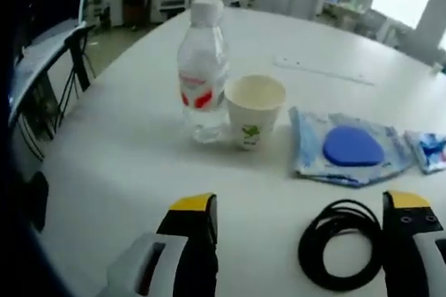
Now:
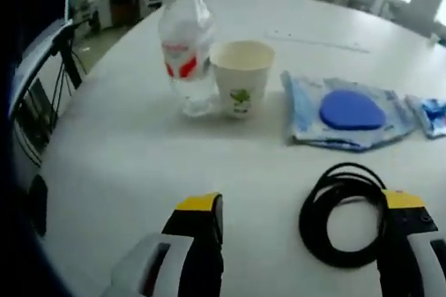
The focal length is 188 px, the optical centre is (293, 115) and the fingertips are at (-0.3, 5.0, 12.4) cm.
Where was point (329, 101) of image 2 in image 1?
[332, 137]
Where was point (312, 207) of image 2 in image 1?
[310, 236]
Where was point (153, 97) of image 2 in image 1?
[163, 115]
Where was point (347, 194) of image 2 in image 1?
[344, 226]
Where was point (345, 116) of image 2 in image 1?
[346, 153]
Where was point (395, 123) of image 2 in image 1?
[392, 160]
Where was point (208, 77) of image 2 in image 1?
[221, 109]
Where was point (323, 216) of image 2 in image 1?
[320, 245]
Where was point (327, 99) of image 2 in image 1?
[331, 134]
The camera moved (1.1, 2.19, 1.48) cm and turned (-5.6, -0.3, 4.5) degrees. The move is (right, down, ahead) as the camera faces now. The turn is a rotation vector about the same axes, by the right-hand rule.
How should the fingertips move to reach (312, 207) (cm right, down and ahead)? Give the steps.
Same point in image 1: (310, 236)
Lens distortion: too large to triangulate
Estimated depth ≈ 16.4 cm
Right of the camera ≈ 1.8 cm
Down from the camera ≈ 8.8 cm
Offset = (right, down, depth) - fingertips = (1.8, 8.8, 16.4) - (-0.3, 5.0, 12.4) = (2.1, 3.8, 4.0) cm
Is that point where the fingertips would close? no
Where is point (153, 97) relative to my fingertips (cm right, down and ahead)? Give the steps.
Same point in image 1: (163, 115)
Lens distortion: too large to triangulate
Estimated depth ≈ 22.7 cm
Right of the camera ≈ -21.3 cm
Down from the camera ≈ -2.8 cm
Offset = (right, down, depth) - fingertips = (-21.3, -2.8, 22.7) - (-0.3, 5.0, 12.4) = (-21.0, -7.8, 10.3) cm
Is that point where the fingertips would close? no
